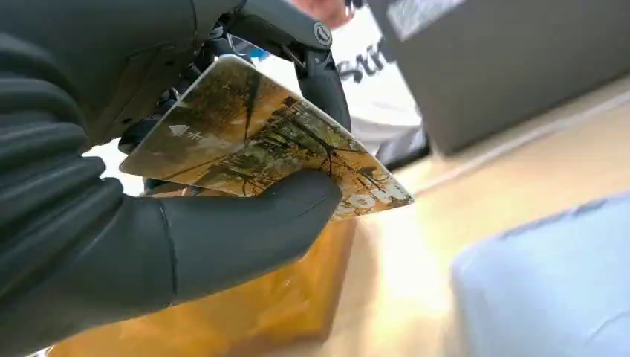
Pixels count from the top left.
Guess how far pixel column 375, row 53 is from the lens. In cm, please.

77.6cm

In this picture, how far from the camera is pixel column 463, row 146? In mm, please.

290mm

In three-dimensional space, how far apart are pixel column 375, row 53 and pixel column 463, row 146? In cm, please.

56.3cm

